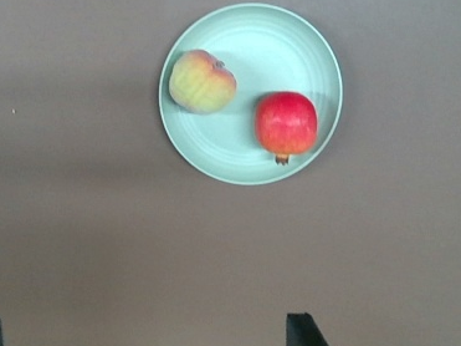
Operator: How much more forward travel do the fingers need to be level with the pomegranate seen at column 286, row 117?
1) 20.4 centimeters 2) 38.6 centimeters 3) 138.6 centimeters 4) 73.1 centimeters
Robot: 2
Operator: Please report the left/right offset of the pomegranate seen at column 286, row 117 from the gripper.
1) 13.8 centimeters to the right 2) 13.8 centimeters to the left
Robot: 1
